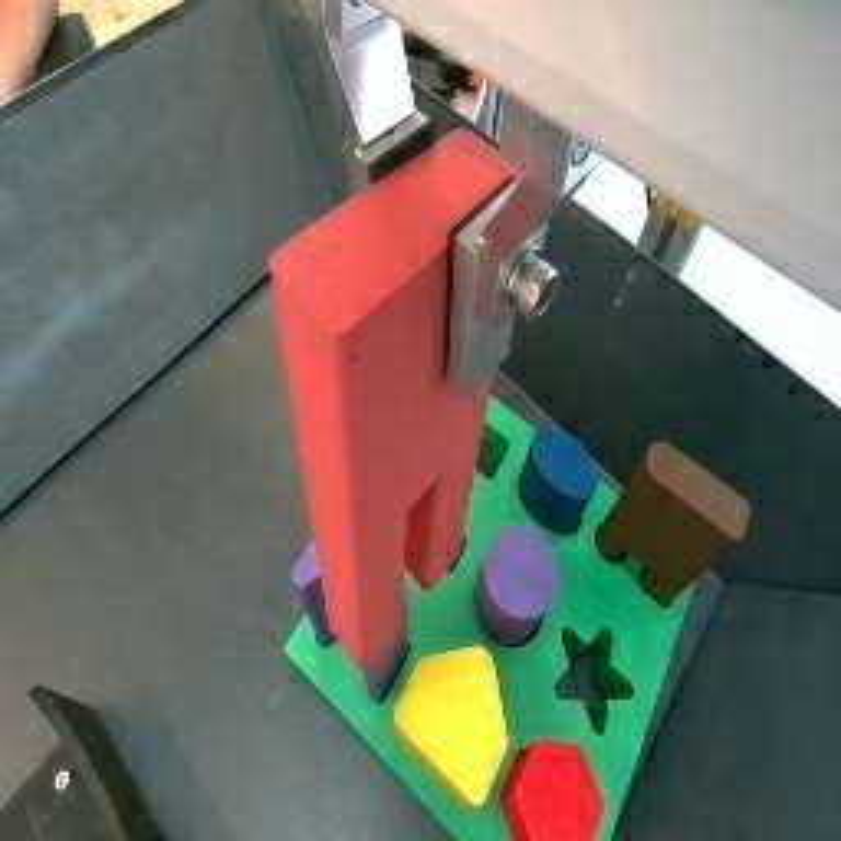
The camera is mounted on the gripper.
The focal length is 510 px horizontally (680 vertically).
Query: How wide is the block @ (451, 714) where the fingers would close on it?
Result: Close to 6.2cm.
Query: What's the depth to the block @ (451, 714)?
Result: 30.5cm, roughly.
